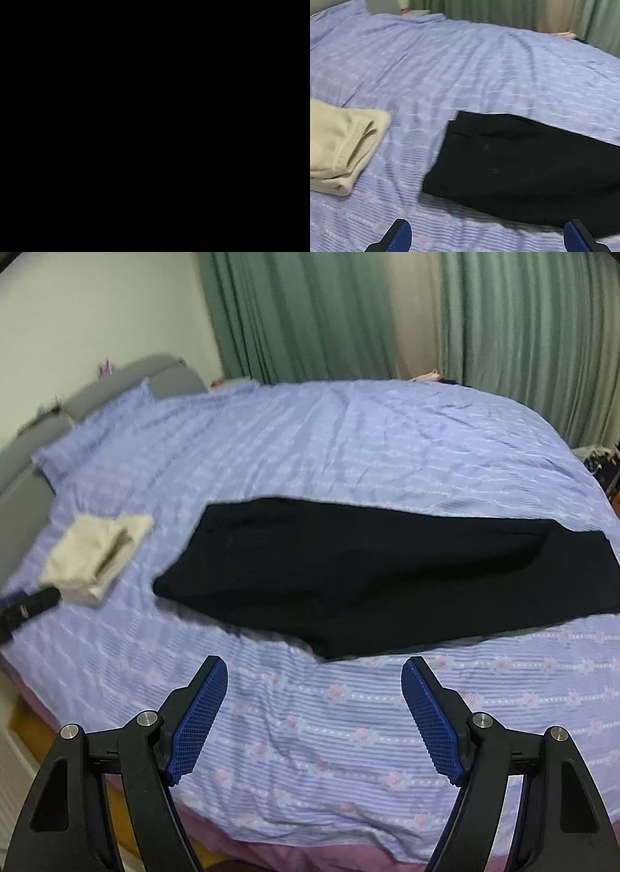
greater camera distance (the surface at x=600, y=145, the surface at x=499, y=102): surface at x=499, y=102
range the surface at x=502, y=48 to the surface at x=411, y=38 (millimeters): 416
nearer the camera, the surface at x=473, y=0 or the surface at x=502, y=48: surface at x=502, y=48
the surface at x=415, y=91 depth from viewpoint (millimeters): 609
sensor-to-surface at x=508, y=121 distance (millimeters): 507
distance camera to the surface at x=411, y=38 (millimeters): 936
